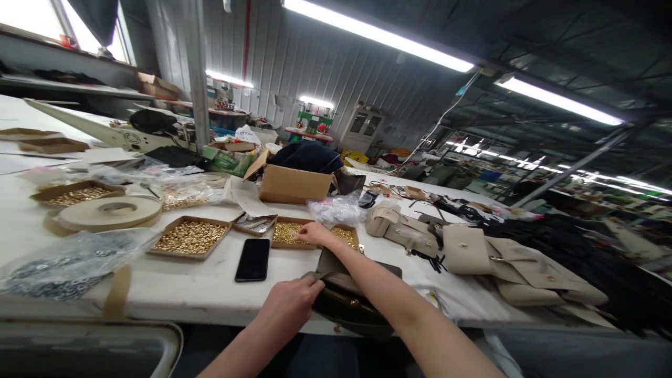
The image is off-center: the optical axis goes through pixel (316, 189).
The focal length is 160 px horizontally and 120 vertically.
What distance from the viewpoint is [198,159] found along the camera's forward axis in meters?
0.881

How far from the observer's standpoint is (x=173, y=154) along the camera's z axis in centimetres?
90.4

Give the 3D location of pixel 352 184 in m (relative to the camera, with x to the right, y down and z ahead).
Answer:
(0.188, -0.037, 0.871)

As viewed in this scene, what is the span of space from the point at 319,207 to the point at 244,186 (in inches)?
15.75

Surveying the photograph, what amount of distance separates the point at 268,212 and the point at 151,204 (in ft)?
1.326

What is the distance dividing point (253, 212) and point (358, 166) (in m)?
1.540

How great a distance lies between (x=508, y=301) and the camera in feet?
1.971

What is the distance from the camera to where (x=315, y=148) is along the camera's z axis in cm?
73.6

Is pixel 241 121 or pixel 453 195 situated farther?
pixel 241 121

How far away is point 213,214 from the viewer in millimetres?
619

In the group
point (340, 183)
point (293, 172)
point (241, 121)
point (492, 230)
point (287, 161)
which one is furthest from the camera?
point (241, 121)

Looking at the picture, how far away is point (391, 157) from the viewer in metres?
5.383

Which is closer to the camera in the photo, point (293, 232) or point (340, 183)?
point (293, 232)

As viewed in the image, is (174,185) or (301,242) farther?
(174,185)

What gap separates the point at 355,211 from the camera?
2.411 feet

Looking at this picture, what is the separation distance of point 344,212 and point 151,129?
1175mm

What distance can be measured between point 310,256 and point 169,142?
1.141 metres

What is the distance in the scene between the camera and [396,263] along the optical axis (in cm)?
65.9

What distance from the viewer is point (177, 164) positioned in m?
0.843

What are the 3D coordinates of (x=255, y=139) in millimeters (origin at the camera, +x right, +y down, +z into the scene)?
(-481, -530, 1299)

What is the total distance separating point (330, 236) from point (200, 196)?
23.42 inches

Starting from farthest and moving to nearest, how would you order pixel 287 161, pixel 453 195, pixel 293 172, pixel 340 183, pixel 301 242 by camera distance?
1. pixel 453 195
2. pixel 340 183
3. pixel 287 161
4. pixel 293 172
5. pixel 301 242

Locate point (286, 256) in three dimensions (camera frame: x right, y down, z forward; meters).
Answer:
(-0.105, 0.299, 0.559)
